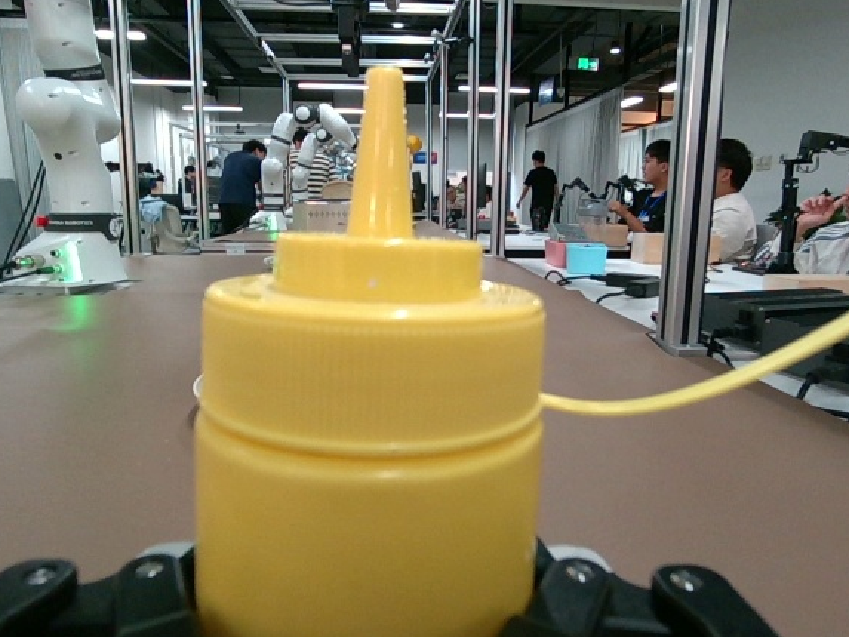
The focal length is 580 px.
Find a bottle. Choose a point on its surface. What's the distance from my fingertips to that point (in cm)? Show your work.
Where the fingertips would meet: pixel (385, 510), depth ~ 16.4 cm
Bottle: pixel (371, 434), depth ~ 8.3 cm
Forward = object depth - fingertip depth = 8.3 - 16.4 = -8.1 cm
Right of the fingertips ~ 0.3 cm
Down from the fingertips ~ -4.1 cm
Distance = sqrt(forward**2 + right**2 + down**2) = sqrt((-8.1)**2 + 0.3**2 + (-4.1)**2) = 9.1 cm
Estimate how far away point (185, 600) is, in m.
0.097
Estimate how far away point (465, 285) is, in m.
0.095
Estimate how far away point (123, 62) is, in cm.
169.3
